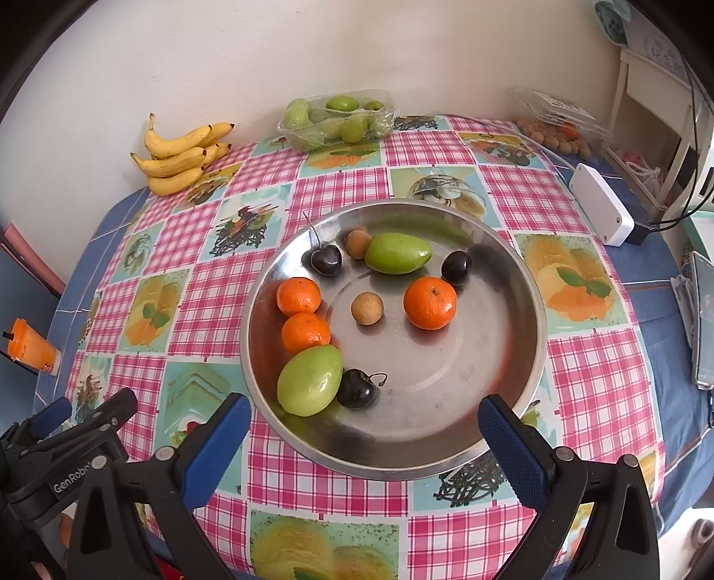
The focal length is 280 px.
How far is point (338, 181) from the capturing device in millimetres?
323

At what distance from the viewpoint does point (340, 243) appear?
10.25 inches

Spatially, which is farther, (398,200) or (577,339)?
(398,200)

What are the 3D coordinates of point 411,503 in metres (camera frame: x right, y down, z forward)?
(0.034, 0.129, 0.154)

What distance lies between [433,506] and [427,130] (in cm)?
49.8

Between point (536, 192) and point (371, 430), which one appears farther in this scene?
point (536, 192)

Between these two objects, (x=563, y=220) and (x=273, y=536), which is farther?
(x=563, y=220)

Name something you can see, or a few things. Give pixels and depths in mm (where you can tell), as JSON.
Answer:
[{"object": "phone", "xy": [702, 321]}, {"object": "steel bowl", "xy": [500, 276], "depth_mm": 211}, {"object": "white box", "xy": [599, 209]}]

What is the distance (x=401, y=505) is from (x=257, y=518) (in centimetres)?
11.2

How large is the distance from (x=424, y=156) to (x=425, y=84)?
20.3 centimetres

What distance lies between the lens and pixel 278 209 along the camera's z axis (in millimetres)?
316

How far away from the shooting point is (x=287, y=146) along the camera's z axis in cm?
41.2

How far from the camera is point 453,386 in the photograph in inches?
7.51

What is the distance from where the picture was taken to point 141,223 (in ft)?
1.296

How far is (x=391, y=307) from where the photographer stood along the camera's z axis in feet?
0.753

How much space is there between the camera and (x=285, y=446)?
185 millimetres

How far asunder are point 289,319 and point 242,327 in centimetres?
4.1

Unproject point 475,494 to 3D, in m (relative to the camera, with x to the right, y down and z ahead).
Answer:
(0.078, 0.124, 0.149)
